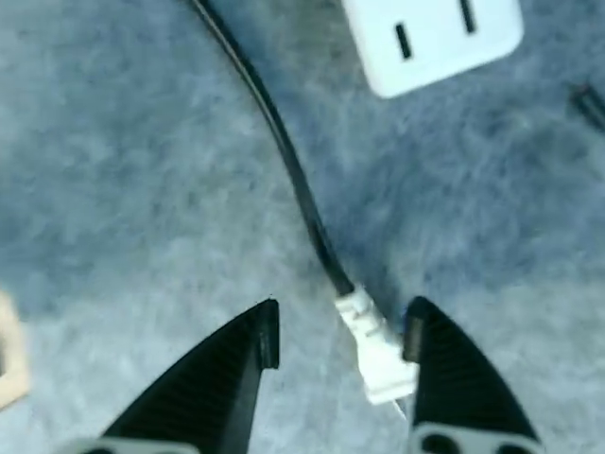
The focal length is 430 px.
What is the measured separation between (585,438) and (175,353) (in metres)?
0.178

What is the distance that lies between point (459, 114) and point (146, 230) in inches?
4.05

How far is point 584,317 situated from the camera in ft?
0.503

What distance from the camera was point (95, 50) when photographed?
11.5 centimetres

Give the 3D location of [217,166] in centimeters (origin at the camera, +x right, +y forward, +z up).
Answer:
(-2.5, 13.0, 1.7)

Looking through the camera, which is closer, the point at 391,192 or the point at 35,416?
the point at 391,192

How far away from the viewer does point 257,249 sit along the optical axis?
14.3 cm

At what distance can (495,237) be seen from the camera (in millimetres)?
141

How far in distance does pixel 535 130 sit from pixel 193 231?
0.108 metres

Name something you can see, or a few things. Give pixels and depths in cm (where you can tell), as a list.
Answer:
- small white two-prong plug (379,354): 13.9 cm
- grey carpet (112,190): 13.4 cm
- white block socket (430,34)
- thin black cable (289,162)

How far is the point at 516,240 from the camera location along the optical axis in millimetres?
141

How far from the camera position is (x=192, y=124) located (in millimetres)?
123

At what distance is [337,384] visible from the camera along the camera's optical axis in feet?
0.557

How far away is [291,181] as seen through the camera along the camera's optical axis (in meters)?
0.129

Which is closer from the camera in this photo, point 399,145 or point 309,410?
point 399,145

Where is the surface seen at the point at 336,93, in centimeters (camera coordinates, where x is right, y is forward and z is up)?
(1.0, 12.0, 3.6)

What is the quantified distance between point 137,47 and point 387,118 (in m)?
0.071

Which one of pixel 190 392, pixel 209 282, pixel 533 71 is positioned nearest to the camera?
pixel 190 392
